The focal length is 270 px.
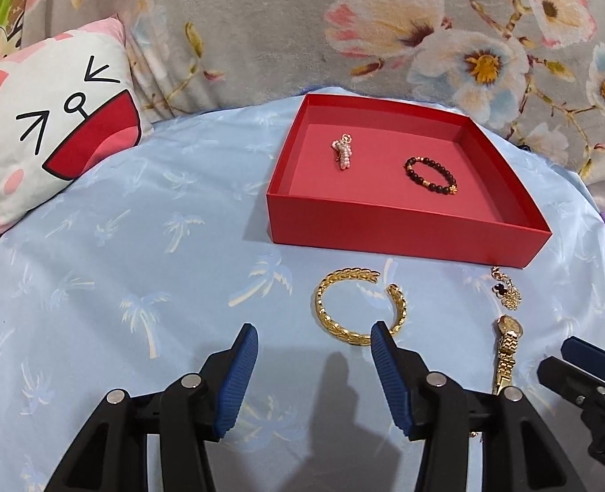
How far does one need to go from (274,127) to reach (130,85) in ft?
0.955

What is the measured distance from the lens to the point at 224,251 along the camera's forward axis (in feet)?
0.676

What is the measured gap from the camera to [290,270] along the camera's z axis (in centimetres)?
19.2

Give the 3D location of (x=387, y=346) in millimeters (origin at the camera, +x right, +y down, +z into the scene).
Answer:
(32, 37, 93)

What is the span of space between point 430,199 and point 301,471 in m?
0.259

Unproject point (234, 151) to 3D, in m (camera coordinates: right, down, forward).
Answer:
(-0.087, -0.120, 0.324)

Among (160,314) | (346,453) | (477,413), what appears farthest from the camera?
(160,314)

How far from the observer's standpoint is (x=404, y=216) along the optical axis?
0.575 ft

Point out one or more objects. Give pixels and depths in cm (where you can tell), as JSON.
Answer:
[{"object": "dark bead bracelet", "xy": [430, 175]}, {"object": "cat-face cushion", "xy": [52, 147]}, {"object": "red tray", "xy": [405, 235], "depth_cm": 18.8}, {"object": "gold watch", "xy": [507, 346], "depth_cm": 13.3}, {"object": "floral grey blanket", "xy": [445, 36]}, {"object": "gold bangle", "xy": [359, 306]}]

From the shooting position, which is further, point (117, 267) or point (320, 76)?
point (320, 76)

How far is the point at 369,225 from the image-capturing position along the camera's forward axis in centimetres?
18.6

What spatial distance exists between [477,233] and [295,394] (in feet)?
0.554

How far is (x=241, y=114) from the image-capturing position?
407 millimetres

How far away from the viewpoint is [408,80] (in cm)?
36.2

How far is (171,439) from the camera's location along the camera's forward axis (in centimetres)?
4.8

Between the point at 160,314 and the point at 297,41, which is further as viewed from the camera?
the point at 297,41

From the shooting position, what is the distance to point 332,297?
176 millimetres

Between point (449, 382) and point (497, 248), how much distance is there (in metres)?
0.169
